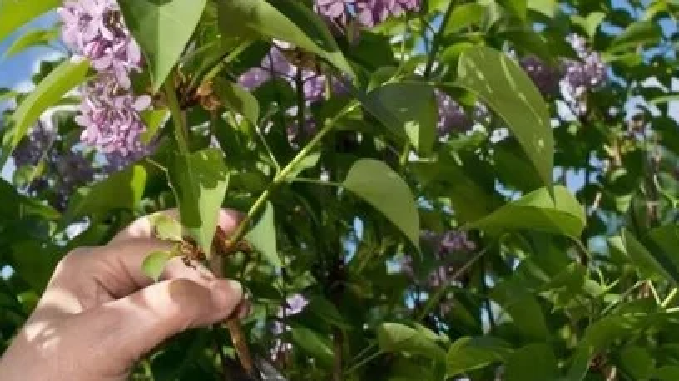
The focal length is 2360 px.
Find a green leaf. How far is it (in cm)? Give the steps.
Pixel: (511, 102)
Opposite edges: (473, 49), (551, 188)
Size in pixels = sqrt((551 - 473)**2 + (188 - 49)**2) = 159 px
Real size ~ 7.2 cm
Distance = focal length * real size / size in pixels = 2360 * 7.2 / 159 = 106.9 cm
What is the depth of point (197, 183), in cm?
102.1
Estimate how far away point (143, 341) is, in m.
1.095
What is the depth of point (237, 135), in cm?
132.8
